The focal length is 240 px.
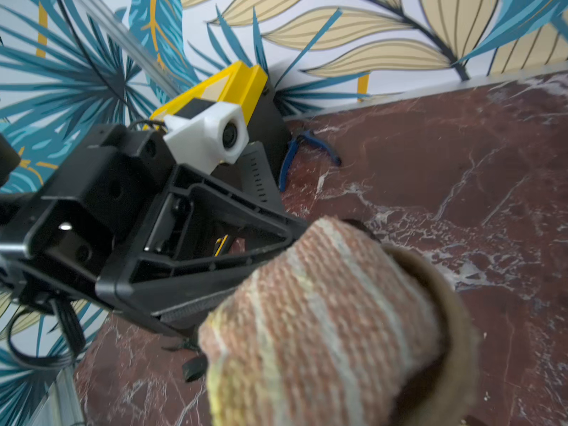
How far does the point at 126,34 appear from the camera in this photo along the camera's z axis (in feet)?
1.881

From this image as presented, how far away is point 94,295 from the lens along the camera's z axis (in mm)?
94

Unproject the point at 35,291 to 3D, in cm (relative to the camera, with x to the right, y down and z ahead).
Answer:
(-11.7, 3.5, 10.2)

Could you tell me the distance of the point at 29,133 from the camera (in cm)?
47.3

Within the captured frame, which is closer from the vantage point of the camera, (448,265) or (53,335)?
(448,265)

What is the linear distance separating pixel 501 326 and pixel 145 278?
0.962 ft

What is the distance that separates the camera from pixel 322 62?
1.498ft

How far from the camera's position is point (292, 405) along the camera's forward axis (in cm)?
5.5

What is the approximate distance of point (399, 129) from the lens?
0.392 meters

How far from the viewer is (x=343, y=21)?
388 millimetres

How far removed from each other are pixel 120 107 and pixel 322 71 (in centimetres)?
53.2

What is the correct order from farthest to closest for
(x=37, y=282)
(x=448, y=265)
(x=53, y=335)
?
(x=53, y=335), (x=448, y=265), (x=37, y=282)

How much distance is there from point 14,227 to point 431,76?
516 millimetres

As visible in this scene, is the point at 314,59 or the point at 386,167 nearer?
the point at 386,167

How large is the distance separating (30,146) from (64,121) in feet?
0.284

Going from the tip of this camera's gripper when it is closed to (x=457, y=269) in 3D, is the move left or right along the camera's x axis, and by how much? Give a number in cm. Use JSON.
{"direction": "right", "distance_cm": 18.7}

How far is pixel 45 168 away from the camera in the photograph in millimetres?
500

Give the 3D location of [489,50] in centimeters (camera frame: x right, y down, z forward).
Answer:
(28.0, -20.9, 35.6)

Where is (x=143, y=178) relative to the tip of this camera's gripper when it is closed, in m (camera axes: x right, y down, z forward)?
(-0.054, -0.064, 0.005)

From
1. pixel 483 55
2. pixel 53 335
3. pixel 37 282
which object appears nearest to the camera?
pixel 37 282

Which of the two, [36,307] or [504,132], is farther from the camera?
[504,132]

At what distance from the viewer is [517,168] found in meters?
0.287

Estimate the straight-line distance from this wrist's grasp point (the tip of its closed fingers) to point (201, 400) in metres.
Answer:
0.338

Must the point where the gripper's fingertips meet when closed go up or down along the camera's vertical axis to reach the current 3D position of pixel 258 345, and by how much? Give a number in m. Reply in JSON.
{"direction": "up", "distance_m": 0.019}

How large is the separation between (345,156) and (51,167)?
654mm

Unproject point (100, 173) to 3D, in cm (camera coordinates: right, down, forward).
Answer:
(-6.9, -1.4, 8.3)

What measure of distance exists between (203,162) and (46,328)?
0.702 meters
